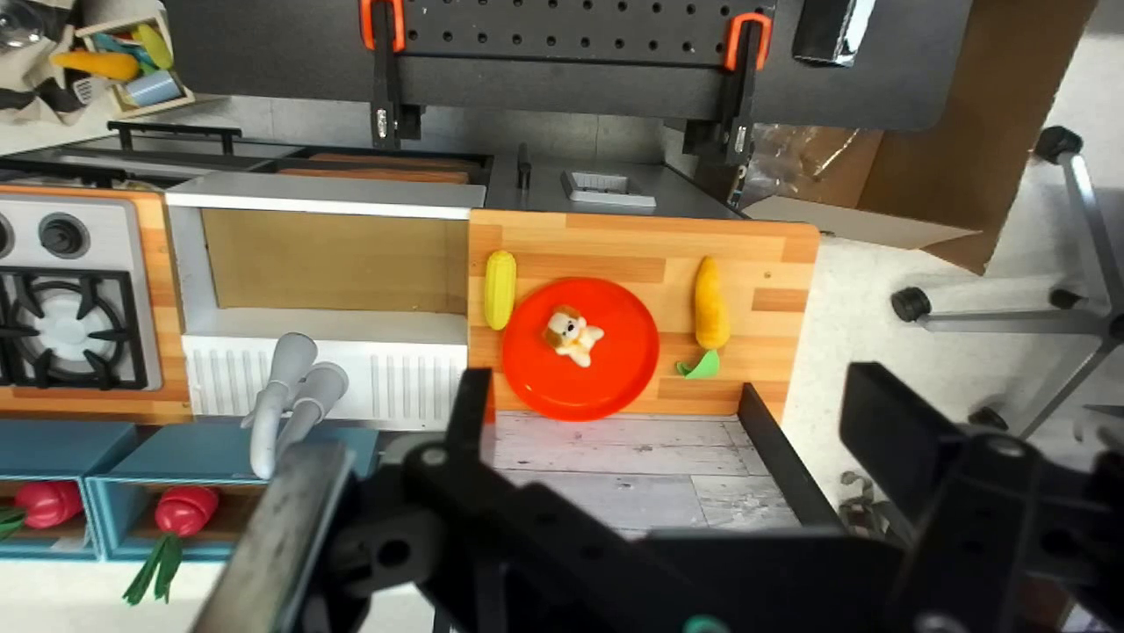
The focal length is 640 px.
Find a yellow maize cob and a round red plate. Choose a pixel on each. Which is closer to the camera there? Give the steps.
Yellow maize cob: at (500, 289), depth: about 67.0 cm
Round red plate: at (606, 388), depth: about 73.8 cm
Compare the depths: 67.0 < 73.8
Closer to the camera: yellow maize cob
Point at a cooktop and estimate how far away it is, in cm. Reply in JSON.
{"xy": [110, 238], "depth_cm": 69.4}
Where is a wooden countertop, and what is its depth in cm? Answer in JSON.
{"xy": [763, 256], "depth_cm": 71.0}
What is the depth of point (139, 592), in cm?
61.0
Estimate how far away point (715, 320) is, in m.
0.693
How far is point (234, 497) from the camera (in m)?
0.707
